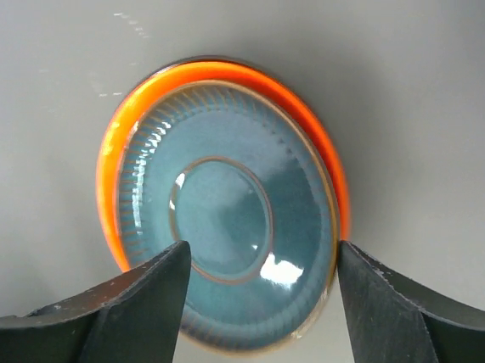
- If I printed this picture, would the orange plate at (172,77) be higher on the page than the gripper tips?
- Yes.
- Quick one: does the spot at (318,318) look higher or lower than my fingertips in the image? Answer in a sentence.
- The spot at (318,318) is lower in the image.
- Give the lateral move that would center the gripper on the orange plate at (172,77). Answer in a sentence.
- Centering the tool tip on the orange plate at (172,77) calls for a sideways translation of 0.049 m to the left.
